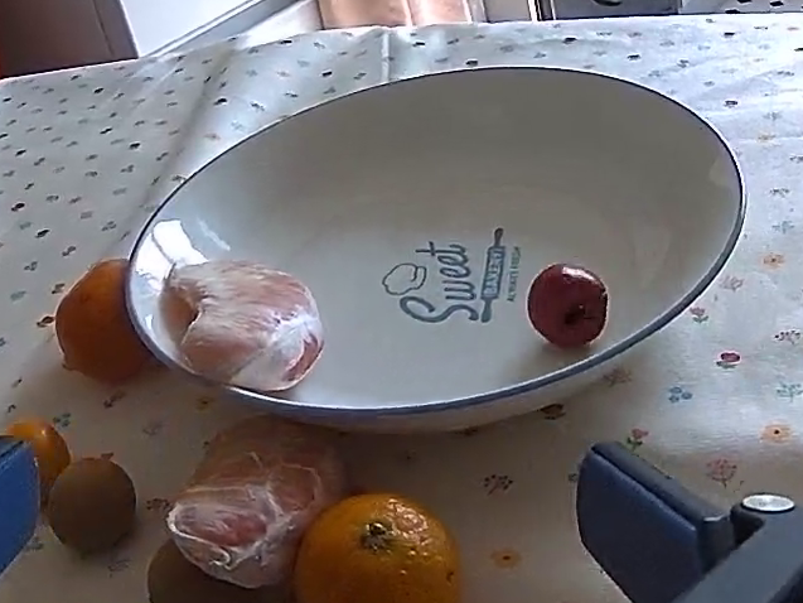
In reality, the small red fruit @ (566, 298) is 0.024 m wide.
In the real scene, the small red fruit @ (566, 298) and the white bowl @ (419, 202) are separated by 0.111 m, point to point.
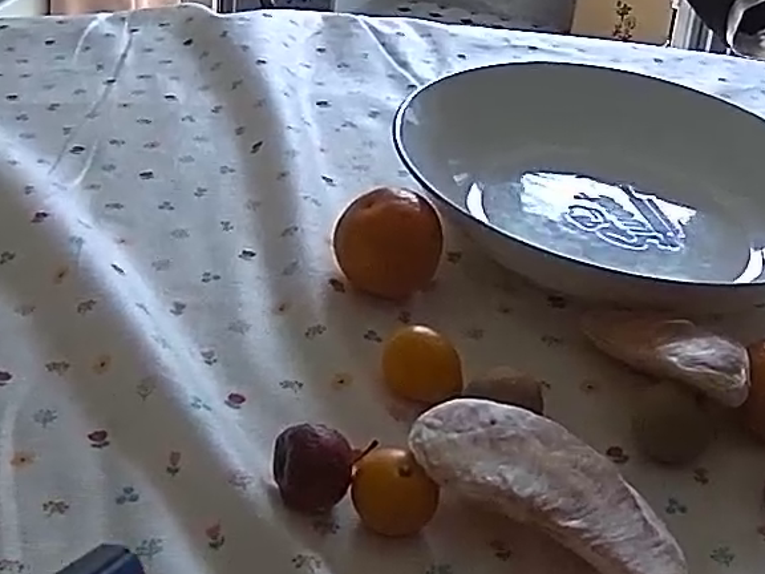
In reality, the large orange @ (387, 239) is 0.041 m wide.
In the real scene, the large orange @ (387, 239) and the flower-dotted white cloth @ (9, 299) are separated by 0.145 m, point to point.
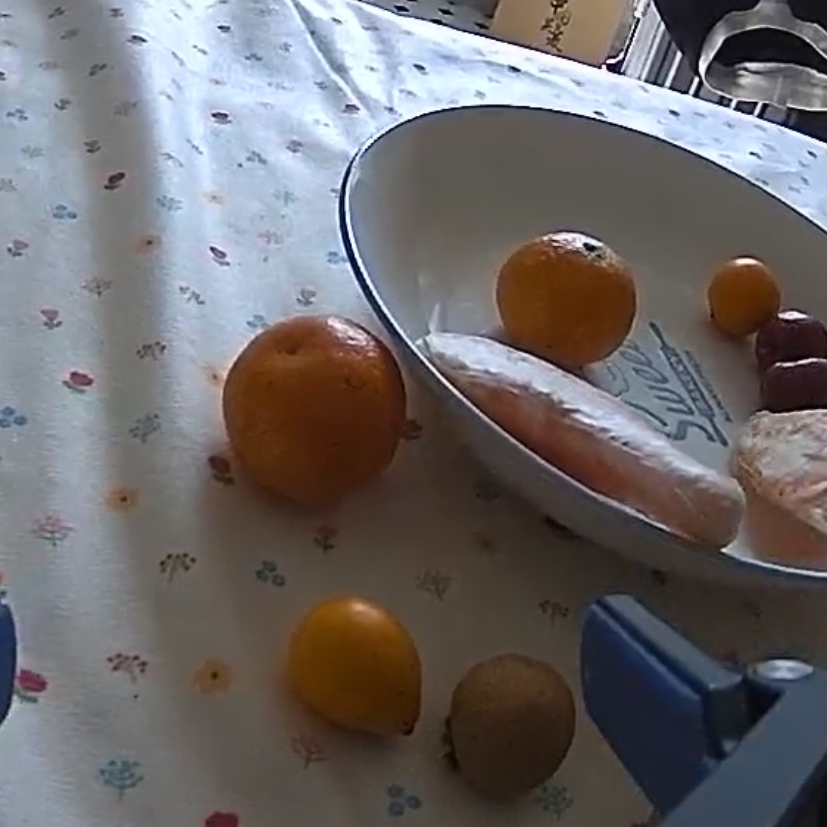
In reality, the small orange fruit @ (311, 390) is 0.042 m wide.
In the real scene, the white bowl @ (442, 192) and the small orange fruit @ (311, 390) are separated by 0.120 m, point to point.
